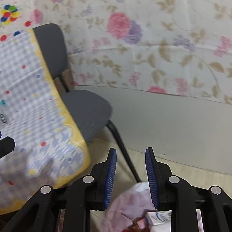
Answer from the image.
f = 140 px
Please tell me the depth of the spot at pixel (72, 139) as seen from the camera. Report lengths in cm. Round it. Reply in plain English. It's roughly 32 cm from the lens.
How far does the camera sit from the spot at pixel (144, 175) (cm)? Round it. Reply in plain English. It's about 69 cm away.
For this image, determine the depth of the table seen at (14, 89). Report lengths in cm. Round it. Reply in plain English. Around 49 cm.
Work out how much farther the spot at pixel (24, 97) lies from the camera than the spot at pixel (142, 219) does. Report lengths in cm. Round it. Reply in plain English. About 12 cm further away.
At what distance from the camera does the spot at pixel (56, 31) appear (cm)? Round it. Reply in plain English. It's roughly 52 cm from the lens.
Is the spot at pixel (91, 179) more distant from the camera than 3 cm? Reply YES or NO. YES
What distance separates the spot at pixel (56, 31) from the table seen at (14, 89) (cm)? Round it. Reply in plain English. That's roughly 32 cm.
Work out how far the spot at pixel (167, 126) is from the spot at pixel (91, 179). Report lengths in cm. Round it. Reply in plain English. My estimate is 58 cm.
